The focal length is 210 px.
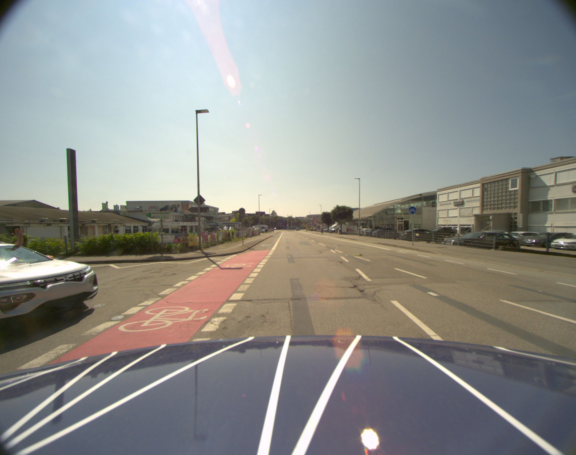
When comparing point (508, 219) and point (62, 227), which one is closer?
point (62, 227)

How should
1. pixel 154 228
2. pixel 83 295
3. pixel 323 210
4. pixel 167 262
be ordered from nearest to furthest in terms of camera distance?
pixel 83 295
pixel 167 262
pixel 154 228
pixel 323 210

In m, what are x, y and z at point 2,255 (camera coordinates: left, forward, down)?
(5.46, 3.98, 0.53)

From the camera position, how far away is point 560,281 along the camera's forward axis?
6.67 m

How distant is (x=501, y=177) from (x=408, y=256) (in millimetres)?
28600

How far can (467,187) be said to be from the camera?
34.4 metres

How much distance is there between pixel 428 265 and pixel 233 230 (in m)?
19.6

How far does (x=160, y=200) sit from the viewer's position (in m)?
66.0

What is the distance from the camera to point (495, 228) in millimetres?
27133

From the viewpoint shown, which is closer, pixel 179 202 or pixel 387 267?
pixel 387 267

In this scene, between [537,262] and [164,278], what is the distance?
50.9 ft

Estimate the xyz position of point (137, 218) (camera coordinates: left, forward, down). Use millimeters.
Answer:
(35788, 49633, -1996)

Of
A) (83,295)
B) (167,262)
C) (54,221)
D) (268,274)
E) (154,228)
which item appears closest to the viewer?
(83,295)

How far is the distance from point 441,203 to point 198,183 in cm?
4434

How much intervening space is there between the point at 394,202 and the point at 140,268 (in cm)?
5072

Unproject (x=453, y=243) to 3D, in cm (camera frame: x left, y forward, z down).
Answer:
(-1216, 1523, 122)

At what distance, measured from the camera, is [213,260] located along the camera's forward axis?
35.8 feet

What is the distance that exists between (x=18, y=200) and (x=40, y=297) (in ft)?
266

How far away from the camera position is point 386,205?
161ft

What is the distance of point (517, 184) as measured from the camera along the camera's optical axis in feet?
85.5

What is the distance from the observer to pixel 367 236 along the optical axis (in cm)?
3060

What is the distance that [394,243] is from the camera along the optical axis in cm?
1919

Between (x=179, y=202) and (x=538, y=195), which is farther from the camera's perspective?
(x=179, y=202)
